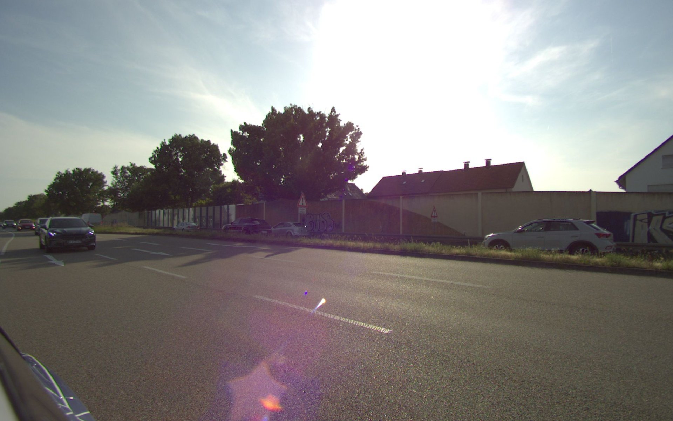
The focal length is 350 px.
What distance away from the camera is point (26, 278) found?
29.5ft

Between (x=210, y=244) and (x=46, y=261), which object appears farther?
(x=210, y=244)

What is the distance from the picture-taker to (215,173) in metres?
63.9

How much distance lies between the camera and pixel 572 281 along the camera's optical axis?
7797mm

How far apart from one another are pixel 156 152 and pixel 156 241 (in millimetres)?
43612

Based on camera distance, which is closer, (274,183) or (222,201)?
(274,183)

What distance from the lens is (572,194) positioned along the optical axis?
1943 centimetres

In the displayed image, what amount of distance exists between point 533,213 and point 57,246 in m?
25.6

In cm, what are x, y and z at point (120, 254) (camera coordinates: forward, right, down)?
(1565, -945, 196)

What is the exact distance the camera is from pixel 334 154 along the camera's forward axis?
124ft

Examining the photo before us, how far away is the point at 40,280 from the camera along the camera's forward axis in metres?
8.73

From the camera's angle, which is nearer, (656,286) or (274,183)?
(656,286)

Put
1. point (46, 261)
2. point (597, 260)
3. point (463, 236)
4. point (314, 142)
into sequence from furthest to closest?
point (314, 142)
point (463, 236)
point (46, 261)
point (597, 260)

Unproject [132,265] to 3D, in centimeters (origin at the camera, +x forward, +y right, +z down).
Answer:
(1155, -657, 180)

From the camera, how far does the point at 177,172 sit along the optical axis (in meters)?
63.5

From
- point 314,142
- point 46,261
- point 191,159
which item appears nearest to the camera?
point 46,261

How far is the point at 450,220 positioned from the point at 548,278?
54.0ft

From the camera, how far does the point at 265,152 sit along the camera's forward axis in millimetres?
37107

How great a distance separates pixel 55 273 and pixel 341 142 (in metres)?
32.1

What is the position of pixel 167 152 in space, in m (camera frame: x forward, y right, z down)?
(61.34, -28.83, -9.65)

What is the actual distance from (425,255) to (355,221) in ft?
57.8

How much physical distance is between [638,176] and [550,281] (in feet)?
118

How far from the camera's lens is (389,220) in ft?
90.8
